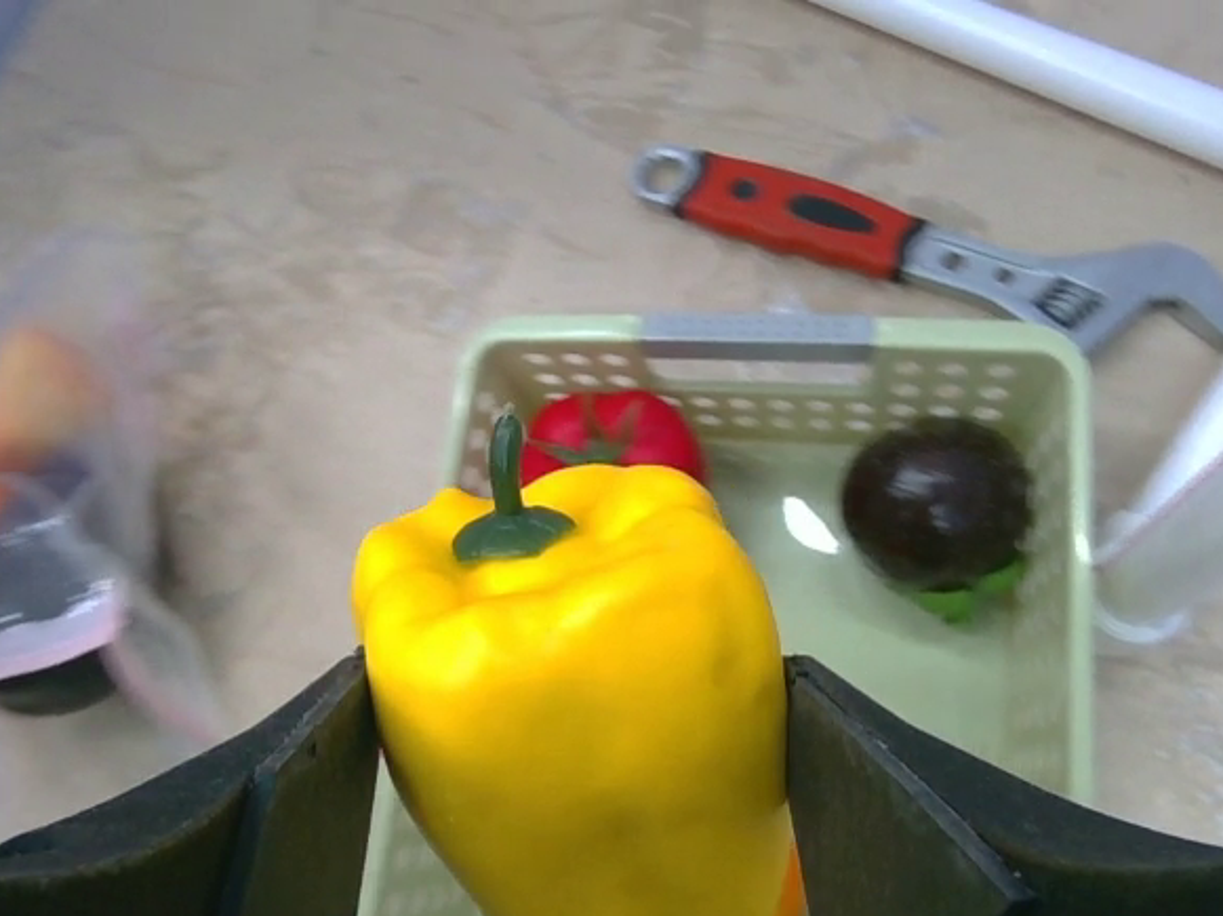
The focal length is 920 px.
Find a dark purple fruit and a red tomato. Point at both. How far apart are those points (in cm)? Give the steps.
Dark purple fruit: at (935, 495), depth ≈ 30.1 cm
Red tomato: at (626, 430), depth ≈ 32.9 cm
Gap in the image plane ≈ 10.4 cm
Depth gap = 32.9 − 30.1 = 2.8 cm
Total distance = √(gap in the image plane² + depth gap²) = √(10.4² + 2.8²) = 10.8 cm
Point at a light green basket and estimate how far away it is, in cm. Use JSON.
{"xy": [990, 689], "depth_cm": 33.4}
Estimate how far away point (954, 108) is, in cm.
40.7
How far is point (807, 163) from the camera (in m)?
0.417
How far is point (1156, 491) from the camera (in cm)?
32.3
